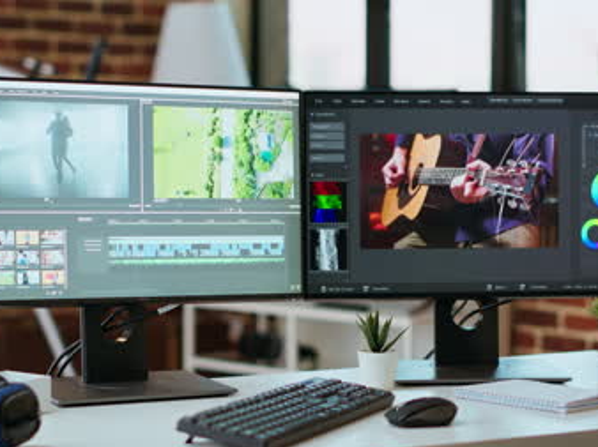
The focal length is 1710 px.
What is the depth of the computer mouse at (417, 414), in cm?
257.9
